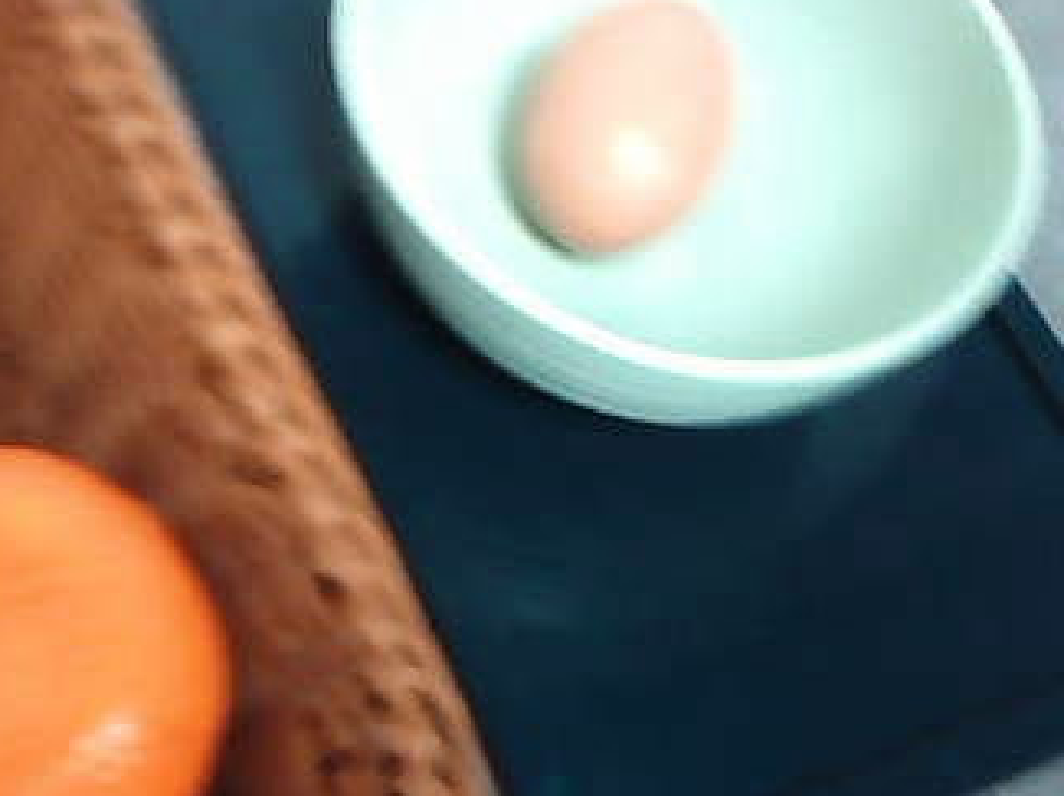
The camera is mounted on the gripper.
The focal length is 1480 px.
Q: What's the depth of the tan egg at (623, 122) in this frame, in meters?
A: approximately 0.318 meters
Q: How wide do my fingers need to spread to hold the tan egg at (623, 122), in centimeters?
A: approximately 6.1 centimeters
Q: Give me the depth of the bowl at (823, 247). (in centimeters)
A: approximately 32.5 centimeters
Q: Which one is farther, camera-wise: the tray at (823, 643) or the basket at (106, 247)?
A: the tray
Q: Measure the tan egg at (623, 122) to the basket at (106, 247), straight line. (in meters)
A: approximately 0.120 meters
